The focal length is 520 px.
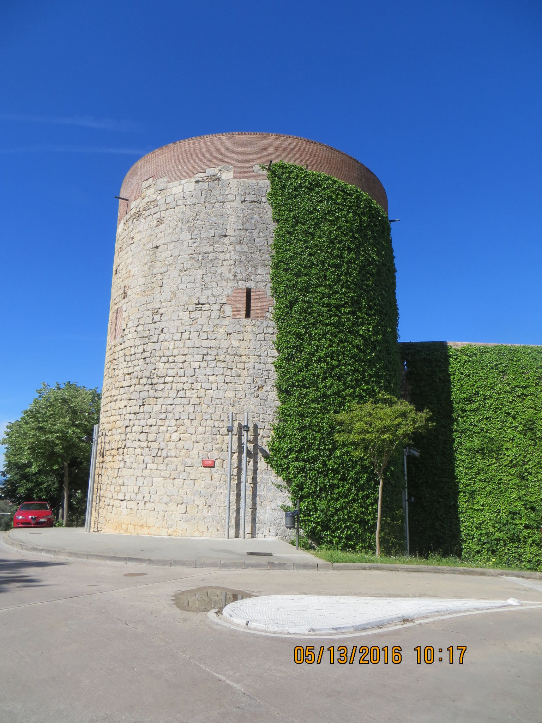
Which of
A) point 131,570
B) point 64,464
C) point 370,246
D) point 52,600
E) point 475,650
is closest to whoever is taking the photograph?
point 475,650

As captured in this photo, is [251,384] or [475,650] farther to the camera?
[251,384]

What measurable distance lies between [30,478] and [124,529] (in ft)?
66.4

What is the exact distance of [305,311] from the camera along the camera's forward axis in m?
14.9

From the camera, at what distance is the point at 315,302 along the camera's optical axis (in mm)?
14914

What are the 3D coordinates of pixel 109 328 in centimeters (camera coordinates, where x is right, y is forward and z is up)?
(-562, 1791, 116)

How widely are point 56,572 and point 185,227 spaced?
1058 cm

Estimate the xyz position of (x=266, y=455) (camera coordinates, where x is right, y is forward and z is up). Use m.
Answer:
(-0.12, 14.15, -2.57)

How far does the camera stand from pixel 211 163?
16203mm

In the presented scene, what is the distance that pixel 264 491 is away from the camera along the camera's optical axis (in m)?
13.9

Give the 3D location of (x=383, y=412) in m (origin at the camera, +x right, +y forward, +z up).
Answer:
(2.64, 12.07, -1.20)

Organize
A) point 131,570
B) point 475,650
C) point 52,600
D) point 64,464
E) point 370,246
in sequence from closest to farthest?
point 475,650
point 52,600
point 131,570
point 370,246
point 64,464

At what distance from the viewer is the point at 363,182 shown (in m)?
17.2

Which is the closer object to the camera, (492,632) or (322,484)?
(492,632)

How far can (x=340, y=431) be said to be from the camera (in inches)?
548

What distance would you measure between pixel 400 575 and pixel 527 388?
34.8ft

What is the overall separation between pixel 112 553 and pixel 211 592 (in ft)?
13.2

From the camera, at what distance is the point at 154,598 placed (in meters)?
6.60

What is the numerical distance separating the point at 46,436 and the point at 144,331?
36.3 feet

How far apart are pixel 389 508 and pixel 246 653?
35.9ft

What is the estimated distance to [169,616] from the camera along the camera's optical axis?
570 centimetres

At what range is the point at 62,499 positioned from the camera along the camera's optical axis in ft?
97.3

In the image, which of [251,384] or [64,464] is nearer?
[251,384]
